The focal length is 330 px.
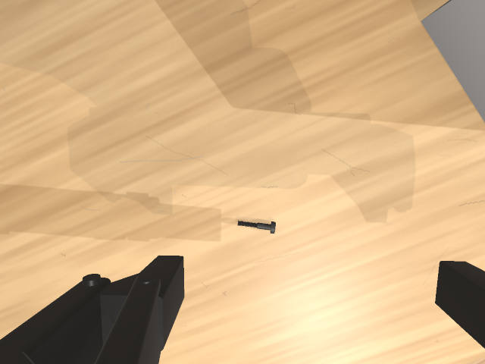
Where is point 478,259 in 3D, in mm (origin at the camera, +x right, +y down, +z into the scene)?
(113, 37, 157)

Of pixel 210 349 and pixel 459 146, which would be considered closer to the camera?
pixel 459 146

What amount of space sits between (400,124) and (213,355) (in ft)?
0.486

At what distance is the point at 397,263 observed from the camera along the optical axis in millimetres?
159

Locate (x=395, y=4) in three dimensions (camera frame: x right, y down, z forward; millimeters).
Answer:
(66, -76, 141)

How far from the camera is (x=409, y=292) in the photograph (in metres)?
0.161

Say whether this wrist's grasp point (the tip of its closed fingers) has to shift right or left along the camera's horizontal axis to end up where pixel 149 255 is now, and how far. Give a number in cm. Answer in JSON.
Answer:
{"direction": "left", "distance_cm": 7.0}

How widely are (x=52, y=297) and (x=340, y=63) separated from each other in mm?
185

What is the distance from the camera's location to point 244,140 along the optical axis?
0.504 ft

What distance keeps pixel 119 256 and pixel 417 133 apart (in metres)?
0.155

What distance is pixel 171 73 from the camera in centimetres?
15.1

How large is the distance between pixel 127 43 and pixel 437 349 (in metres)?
0.211

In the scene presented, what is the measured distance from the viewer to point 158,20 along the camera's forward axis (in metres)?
0.147

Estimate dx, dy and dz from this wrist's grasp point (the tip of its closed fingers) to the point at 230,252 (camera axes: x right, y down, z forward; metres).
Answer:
(-0.029, 0.001, 0.049)

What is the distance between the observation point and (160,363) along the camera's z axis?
0.575ft

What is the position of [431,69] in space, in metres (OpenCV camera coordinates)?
(0.083, -0.049, 0.144)

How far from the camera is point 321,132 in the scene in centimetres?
15.1

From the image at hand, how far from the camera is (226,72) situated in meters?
0.149

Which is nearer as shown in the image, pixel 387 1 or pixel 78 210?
pixel 387 1

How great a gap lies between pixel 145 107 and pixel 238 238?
3.02 inches

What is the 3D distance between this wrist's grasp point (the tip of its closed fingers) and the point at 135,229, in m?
0.092

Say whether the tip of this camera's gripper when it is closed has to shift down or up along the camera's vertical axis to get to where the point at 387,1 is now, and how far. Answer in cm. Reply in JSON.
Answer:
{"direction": "up", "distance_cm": 11.2}

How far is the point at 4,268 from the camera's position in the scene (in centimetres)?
17.2

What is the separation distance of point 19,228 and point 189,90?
11.2 cm

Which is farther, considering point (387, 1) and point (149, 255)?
point (149, 255)
